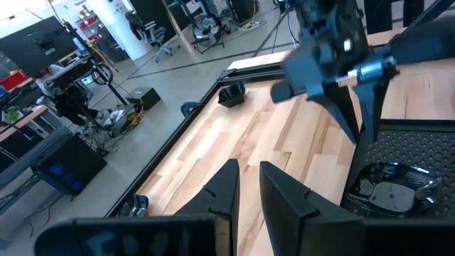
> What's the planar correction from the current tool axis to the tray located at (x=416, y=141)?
288 mm to the right / 86 mm down
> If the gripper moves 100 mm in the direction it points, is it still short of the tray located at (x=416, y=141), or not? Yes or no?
Yes
